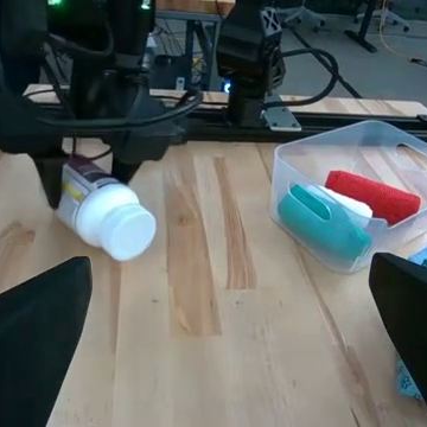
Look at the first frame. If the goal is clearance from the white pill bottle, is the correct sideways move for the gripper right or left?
right
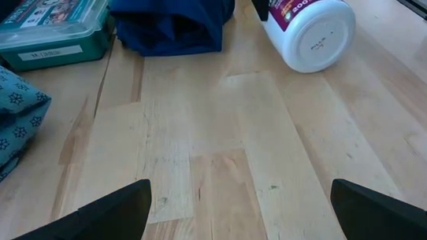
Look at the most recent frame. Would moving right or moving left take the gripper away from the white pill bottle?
left
